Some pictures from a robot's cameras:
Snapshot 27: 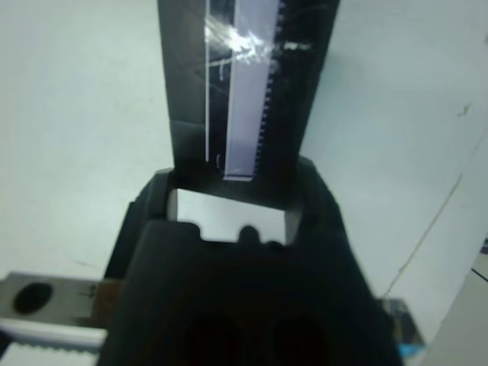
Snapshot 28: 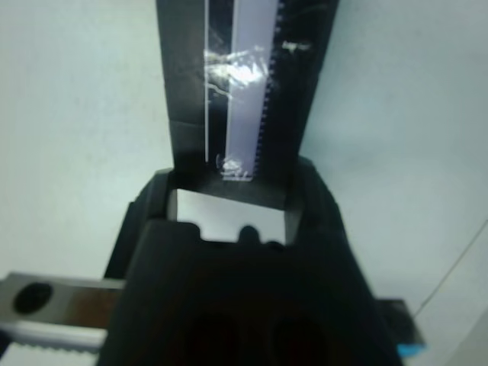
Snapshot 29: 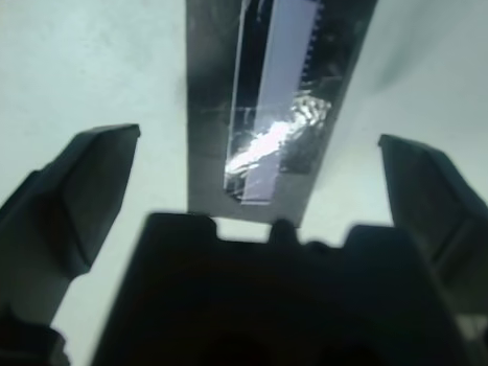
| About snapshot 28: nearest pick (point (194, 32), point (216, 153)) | point (194, 32) |
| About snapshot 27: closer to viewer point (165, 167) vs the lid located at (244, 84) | the lid located at (244, 84) |
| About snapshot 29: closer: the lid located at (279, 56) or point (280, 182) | the lid located at (279, 56) |
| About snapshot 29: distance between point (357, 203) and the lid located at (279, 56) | 3.8 inches |
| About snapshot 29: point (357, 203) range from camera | 6.4 inches |
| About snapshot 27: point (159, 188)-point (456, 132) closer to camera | point (159, 188) |
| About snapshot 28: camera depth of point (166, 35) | 2.9 inches |
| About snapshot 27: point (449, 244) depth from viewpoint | 7.1 inches |
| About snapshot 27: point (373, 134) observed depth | 6.3 inches |
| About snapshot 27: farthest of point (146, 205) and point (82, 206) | point (82, 206) |
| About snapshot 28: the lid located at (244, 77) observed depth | 3.1 inches |
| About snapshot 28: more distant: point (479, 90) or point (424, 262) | point (424, 262) |
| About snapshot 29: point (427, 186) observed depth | 3.4 inches |
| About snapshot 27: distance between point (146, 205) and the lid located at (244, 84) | 2.1 inches |
